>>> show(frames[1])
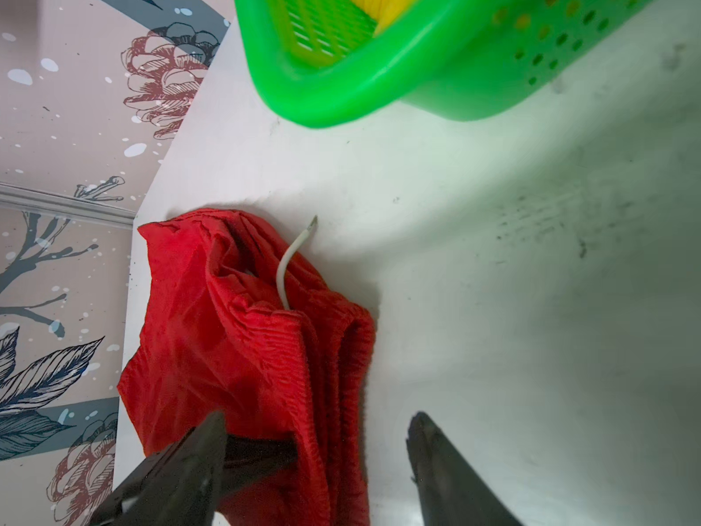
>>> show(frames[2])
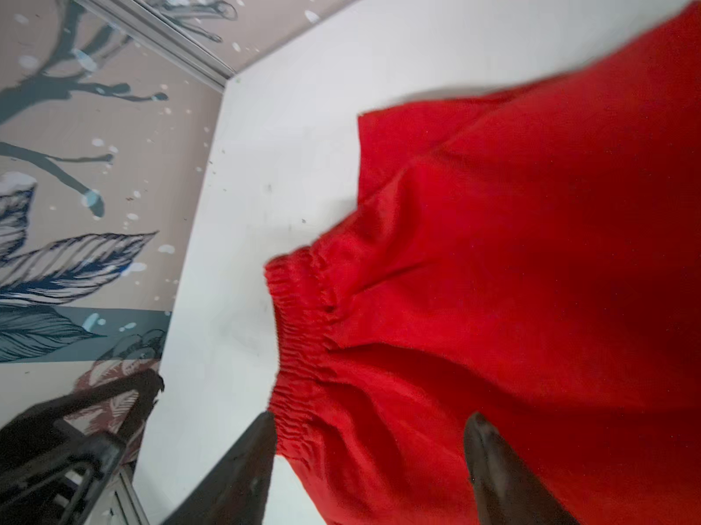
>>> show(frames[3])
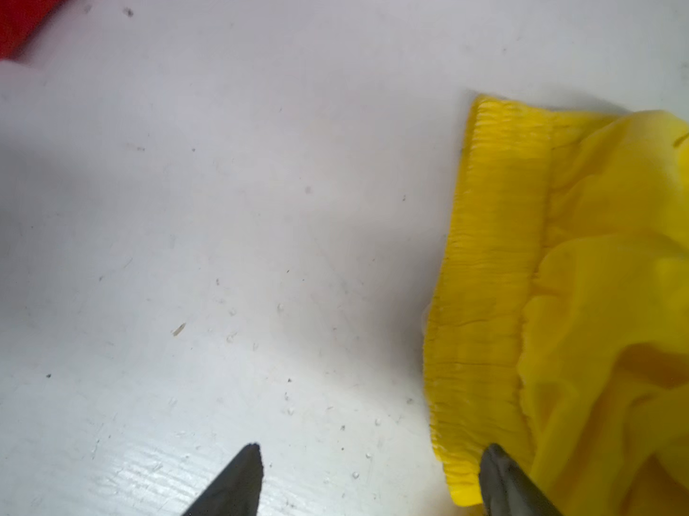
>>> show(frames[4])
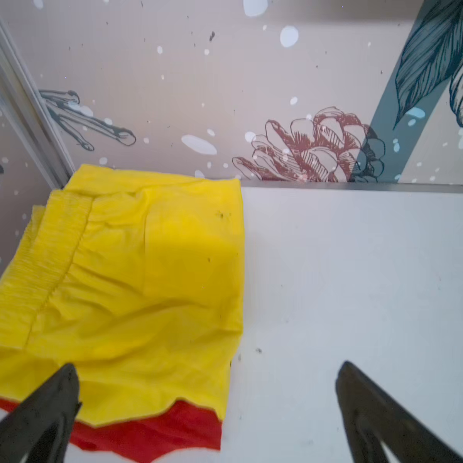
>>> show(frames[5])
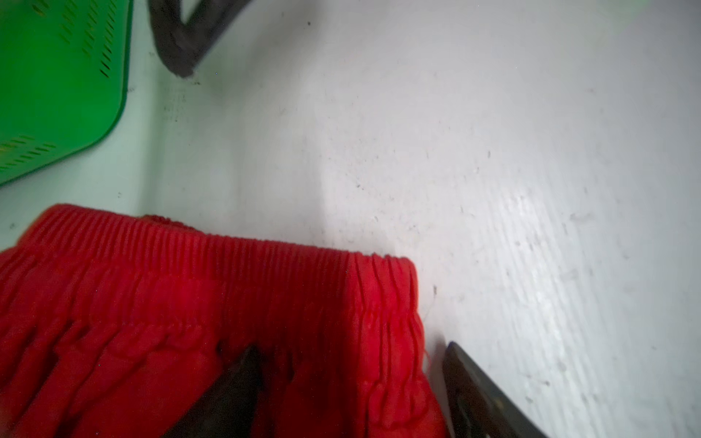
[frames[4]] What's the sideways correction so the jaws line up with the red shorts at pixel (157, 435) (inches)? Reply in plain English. For the red shorts at pixel (157, 435): 1.7 inches to the left.
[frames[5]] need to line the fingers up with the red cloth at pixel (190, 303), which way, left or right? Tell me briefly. The red cloth at pixel (190, 303)? left.
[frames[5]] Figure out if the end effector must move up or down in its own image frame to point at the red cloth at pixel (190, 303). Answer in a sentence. It has to go up to point at the red cloth at pixel (190, 303).
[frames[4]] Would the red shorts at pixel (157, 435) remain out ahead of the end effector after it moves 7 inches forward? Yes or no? No
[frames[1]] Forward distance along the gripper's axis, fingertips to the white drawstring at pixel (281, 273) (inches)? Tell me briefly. 4.4 inches.
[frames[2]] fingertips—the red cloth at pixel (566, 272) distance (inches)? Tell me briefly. About 5.1 inches from the red cloth at pixel (566, 272).
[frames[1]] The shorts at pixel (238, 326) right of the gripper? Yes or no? No
